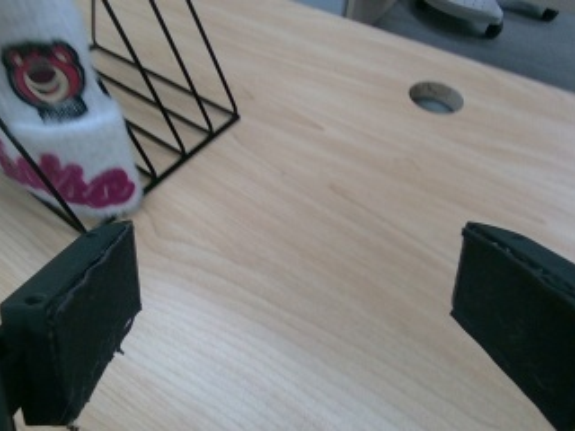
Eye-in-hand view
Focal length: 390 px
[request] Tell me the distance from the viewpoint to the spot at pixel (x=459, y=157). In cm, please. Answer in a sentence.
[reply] In camera coordinates, the spot at pixel (x=459, y=157) has a depth of 32.1 centimetres.
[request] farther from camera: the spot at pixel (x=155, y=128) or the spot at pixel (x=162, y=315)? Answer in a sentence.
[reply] Seen from the camera, of the spot at pixel (x=155, y=128) and the spot at pixel (x=162, y=315) the further one is the spot at pixel (x=155, y=128).
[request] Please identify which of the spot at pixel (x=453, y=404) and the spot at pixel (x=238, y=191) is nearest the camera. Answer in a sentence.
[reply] Depth-wise, of the spot at pixel (x=453, y=404) and the spot at pixel (x=238, y=191), the nearer is the spot at pixel (x=453, y=404).
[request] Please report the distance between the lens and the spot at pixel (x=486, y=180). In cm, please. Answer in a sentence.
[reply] From the viewpoint of this photo, the spot at pixel (x=486, y=180) is 30.7 centimetres away.
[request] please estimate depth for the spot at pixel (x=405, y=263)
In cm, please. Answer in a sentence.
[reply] The estimated depth of the spot at pixel (x=405, y=263) from the camera is 25.6 centimetres.
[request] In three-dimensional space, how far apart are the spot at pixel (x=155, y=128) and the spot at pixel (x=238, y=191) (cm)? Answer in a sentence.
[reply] The spot at pixel (x=155, y=128) and the spot at pixel (x=238, y=191) are 9.8 centimetres apart.
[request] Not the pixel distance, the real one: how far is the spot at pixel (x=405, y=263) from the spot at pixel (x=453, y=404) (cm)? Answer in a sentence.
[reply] The spot at pixel (x=405, y=263) and the spot at pixel (x=453, y=404) are 8.4 centimetres apart.
